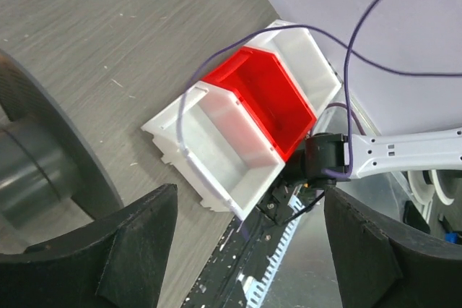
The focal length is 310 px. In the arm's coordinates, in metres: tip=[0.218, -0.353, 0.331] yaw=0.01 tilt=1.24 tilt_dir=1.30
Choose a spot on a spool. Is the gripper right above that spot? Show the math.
Spool: pixel (13, 163)
Spot straight below the gripper: (96, 218)
Error right in the image ≈ -0.092 m
Error up in the image ≈ 0.031 m
Image right, in the arm's axes = (cos(yaw), sin(yaw)) = (cos(0.01), sin(0.01)) = (1.000, 0.010)
Image up, in the arm's axes = (-sin(yaw), cos(yaw)) = (-0.010, 1.000)
Move = error right × image right + error up × image up = -0.092 × (1.000, 0.010) + 0.031 × (-0.010, 1.000) = (-0.092, 0.030) m
Goal = tip + move = (0.218, -0.353) + (-0.092, 0.030) = (0.126, -0.323) m
Distance to move = √((-0.092)² + 0.030²) = 0.097 m
Lined up (within 0.02 m)? 0.097 ≥ 0.02, so no
